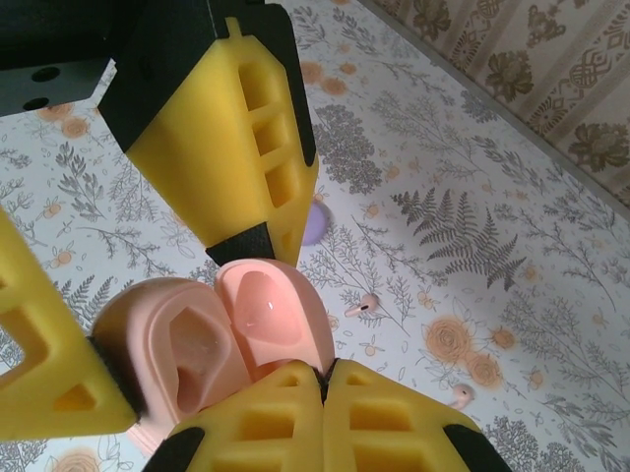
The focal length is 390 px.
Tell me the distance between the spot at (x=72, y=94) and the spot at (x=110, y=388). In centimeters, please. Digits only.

8.9

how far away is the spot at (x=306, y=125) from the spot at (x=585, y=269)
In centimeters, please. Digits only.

43.4

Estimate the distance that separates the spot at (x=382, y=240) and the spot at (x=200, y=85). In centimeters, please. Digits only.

34.1

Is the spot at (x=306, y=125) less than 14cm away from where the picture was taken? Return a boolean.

true

